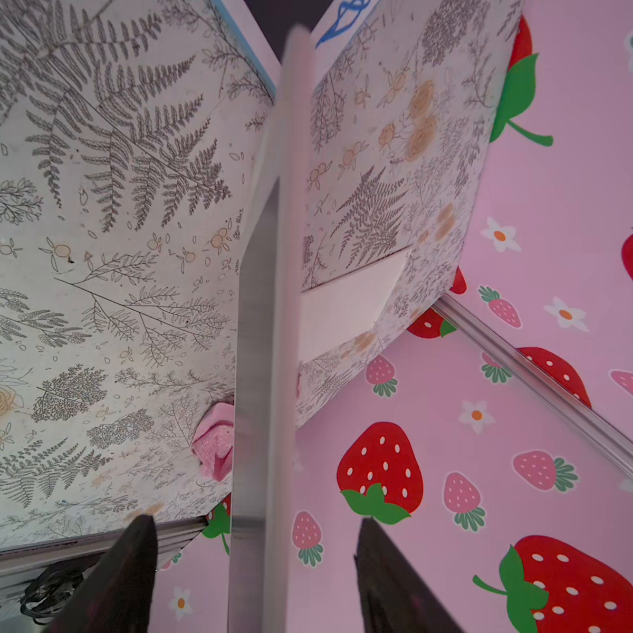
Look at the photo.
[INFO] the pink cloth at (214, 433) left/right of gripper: left
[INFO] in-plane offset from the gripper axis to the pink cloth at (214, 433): left 0.067 metres / down 0.241 metres
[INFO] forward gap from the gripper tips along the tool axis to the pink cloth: 0.295 metres
